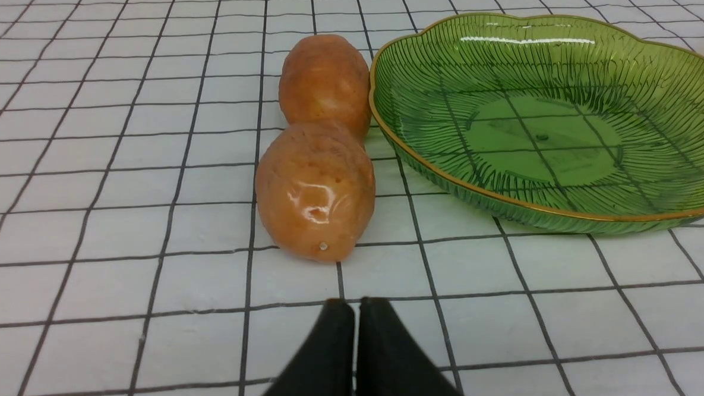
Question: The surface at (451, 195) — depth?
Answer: Close to 33.7 centimetres.

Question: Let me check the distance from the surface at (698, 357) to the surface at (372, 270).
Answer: Best guess: 16.2 centimetres.

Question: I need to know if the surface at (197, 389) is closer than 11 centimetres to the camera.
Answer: Nope

